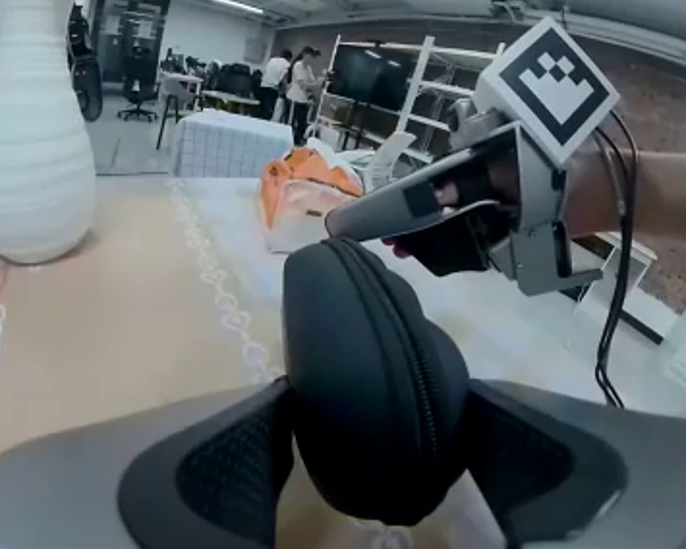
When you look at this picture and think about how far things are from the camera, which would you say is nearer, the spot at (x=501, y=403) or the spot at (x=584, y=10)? The spot at (x=501, y=403).
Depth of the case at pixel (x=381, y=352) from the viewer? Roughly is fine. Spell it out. Ten centimetres.
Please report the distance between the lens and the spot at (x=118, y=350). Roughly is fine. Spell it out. Fifteen centimetres.
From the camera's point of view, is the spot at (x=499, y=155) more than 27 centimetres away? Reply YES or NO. NO.
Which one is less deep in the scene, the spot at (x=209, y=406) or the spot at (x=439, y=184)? The spot at (x=209, y=406).
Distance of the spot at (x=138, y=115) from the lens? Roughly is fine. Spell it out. Three hundred sixty centimetres.
